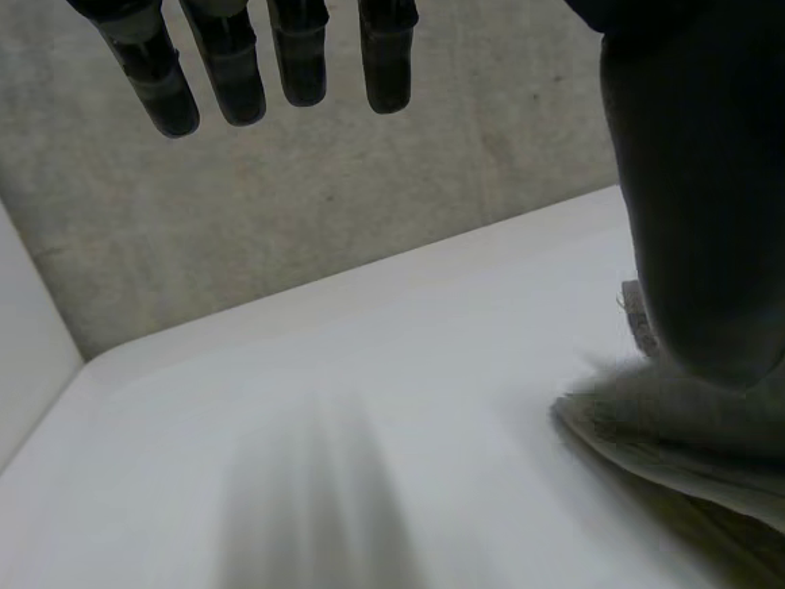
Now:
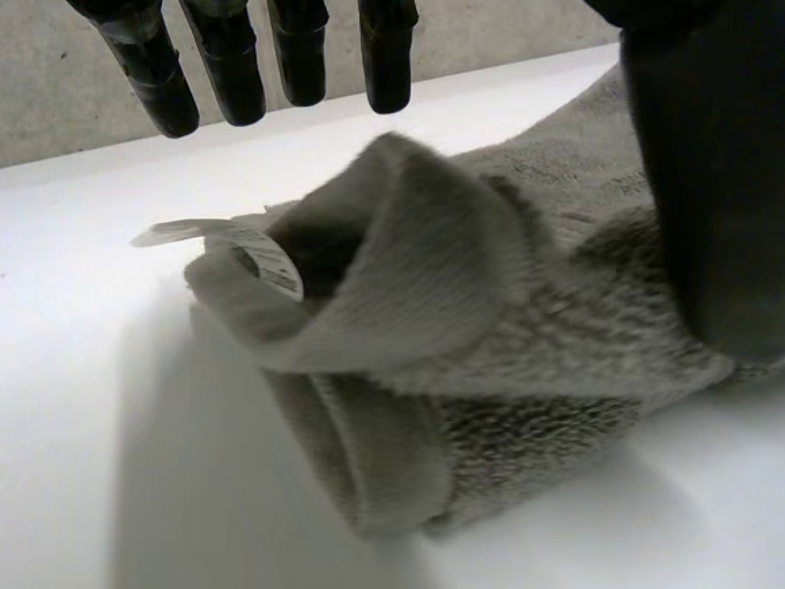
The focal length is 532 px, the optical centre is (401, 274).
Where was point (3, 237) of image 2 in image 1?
[350, 375]
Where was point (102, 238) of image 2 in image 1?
[441, 382]
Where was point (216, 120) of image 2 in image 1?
[442, 237]
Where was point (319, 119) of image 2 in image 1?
[545, 236]
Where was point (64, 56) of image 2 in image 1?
[329, 199]
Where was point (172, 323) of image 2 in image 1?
[582, 484]
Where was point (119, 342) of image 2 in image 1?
[548, 500]
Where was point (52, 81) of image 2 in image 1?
[319, 220]
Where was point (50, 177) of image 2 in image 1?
[336, 306]
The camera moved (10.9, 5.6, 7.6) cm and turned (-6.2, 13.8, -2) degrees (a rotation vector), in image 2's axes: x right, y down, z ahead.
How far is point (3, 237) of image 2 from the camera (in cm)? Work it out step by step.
In image 1: (350, 375)
Lens distortion: small
With the camera's turn undone = (350, 375) rotated by (6.2, -13.8, 2) degrees = (214, 316)
Disparity in x = 214 − 3 = 211 px
Pixels from centre = 214 − 401 = -187 px
Depth = (focal length × move right − pixels from centre × move ahead) ÷ disparity = (532 × 10.9 − (-187) × 7.6) ÷ 211 = (5798.8 − (-1421.2)) ÷ 211 = 7220 ÷ 211 = 34.2 cm
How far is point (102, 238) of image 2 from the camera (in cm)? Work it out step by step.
In image 1: (441, 382)
Lens distortion: small
With the camera's turn undone = (441, 382) rotated by (6.2, -13.8, 2) degrees = (309, 323)
Disparity in x = 309 − 102 = 207 px
Pixels from centre = 309 − 401 = -92 px
Depth = (focal length × move right − pixels from centre × move ahead) ÷ disparity = (532 × 10.9 − (-92) × 7.6) ÷ 207 = (5798.8 − (-699.2)) ÷ 207 = 6498 ÷ 207 = 31.4 cm
